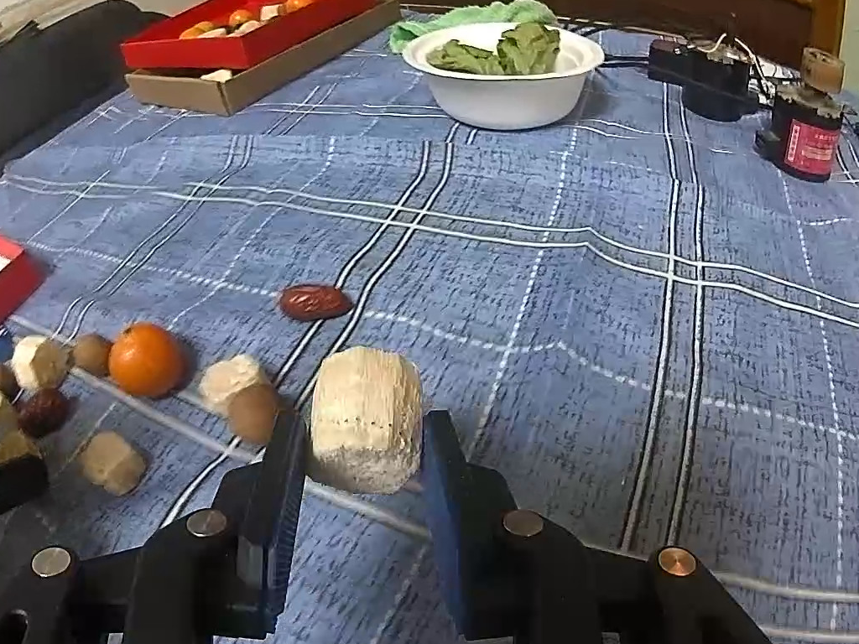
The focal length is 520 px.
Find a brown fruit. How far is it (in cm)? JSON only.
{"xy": [304, 300], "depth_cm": 23.8}
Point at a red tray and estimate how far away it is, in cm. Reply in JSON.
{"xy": [158, 47], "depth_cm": 50.7}
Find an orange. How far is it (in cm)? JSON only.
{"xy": [145, 353], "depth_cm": 20.9}
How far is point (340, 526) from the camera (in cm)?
16.5
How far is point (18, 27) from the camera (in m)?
1.106
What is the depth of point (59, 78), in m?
1.104
